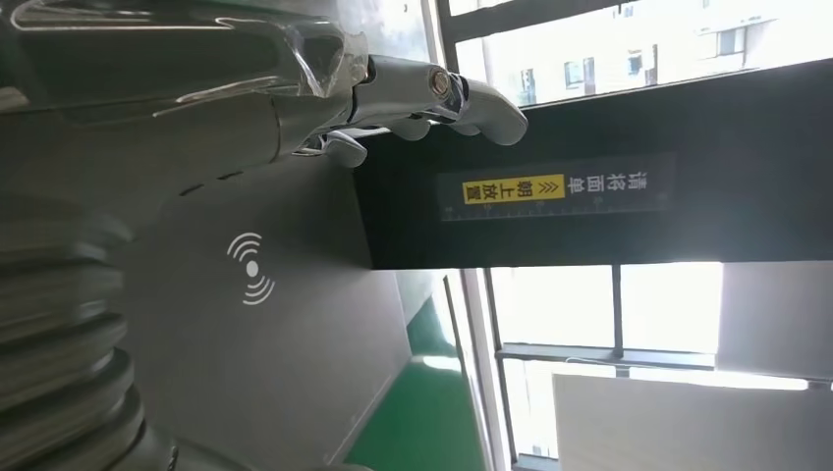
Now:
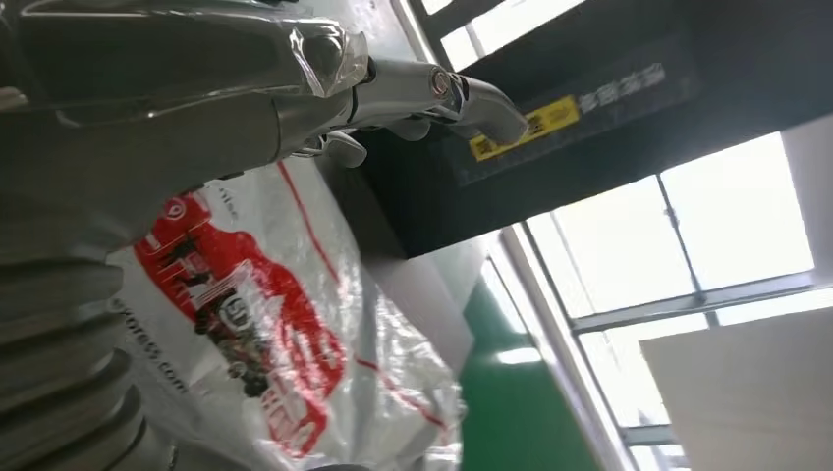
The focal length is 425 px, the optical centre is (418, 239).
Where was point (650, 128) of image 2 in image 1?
[622, 224]
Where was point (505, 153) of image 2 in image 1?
[491, 204]
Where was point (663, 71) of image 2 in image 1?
[646, 181]
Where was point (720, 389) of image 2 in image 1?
[612, 437]
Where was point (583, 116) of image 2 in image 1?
[570, 195]
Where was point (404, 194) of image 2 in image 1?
[388, 210]
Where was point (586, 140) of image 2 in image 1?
[566, 217]
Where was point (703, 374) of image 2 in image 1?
[602, 421]
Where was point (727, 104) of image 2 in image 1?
[689, 226]
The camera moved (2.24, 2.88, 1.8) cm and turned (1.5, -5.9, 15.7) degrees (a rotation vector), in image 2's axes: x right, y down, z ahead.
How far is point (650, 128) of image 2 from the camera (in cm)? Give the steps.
Match in image 1: (622, 224)
Lens distortion: small
With the camera's turn undone = (622, 224) rotated by (-1.5, 5.9, -15.7) degrees = (667, 171)
Shift in y = 171 - 128 = 43 px
Pixels from centre = 171 - 239 = -68 px
Depth = (focal length * move down - pixels from centre * move ahead) / shift = (425 * 2.88 - (-68) * 1.8) / 43 = (1224 - (-122.4)) / 43 = 1346.4 / 43 = 31.3 cm
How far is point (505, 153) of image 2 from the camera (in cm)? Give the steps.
Match in image 1: (491, 204)
Lens distortion: small
With the camera's turn undone = (491, 204) rotated by (-1.5, 5.9, -15.7) degrees = (525, 190)
Shift in y = 190 - 153 = 37 px
Pixels from centre = 190 - 239 = -49 px
Depth = (focal length * move down - pixels from centre * move ahead) / shift = (425 * 2.88 - (-49) * 1.8) / 37 = (1224 - (-88.2)) / 37 = 1312.2 / 37 = 35.5 cm
